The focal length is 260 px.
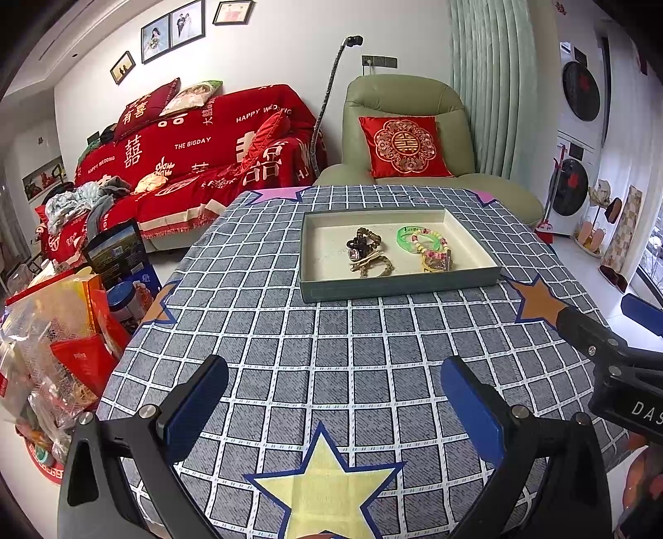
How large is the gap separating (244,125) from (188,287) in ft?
4.936

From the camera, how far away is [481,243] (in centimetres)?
36.8

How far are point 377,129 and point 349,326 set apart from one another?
3.828ft

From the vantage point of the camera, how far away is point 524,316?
283 mm

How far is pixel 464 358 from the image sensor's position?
0.248m

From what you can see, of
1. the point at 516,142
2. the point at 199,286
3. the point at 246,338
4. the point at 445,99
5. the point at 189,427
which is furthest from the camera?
the point at 445,99

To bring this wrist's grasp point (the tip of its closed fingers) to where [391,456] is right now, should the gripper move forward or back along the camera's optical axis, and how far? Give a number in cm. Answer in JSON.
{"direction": "forward", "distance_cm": 4.7}

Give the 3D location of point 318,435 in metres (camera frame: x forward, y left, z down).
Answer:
(0.197, 0.014, 0.133)

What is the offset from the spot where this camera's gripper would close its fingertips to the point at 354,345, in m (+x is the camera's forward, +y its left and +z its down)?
(0.144, -0.022, 0.032)

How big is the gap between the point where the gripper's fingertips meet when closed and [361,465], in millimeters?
126

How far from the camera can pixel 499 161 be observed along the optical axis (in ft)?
3.537

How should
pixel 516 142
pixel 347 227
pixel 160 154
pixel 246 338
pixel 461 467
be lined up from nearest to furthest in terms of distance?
pixel 461 467, pixel 246 338, pixel 347 227, pixel 516 142, pixel 160 154

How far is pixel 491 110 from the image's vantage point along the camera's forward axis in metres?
0.982

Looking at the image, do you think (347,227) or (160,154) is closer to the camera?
(347,227)

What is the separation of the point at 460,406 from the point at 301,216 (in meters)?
0.505

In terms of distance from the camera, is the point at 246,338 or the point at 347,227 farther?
the point at 347,227

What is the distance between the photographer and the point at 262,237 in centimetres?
46.9

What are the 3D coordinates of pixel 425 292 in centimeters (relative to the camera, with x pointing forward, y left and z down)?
(33.3, -12.4, 1.2)

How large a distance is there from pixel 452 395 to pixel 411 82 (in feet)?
5.356

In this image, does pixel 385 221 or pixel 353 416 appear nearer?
pixel 353 416

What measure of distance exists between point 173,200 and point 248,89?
964 mm

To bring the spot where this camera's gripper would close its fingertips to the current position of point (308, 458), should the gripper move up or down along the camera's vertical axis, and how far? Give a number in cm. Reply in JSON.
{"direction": "down", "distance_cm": 11.3}

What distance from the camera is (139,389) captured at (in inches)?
8.55

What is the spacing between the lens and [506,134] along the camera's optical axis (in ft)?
3.113

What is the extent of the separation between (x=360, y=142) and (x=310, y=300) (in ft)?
3.831

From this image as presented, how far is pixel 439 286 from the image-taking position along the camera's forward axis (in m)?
0.326

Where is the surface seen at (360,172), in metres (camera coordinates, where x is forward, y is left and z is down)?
(1.032, -0.114, -0.484)
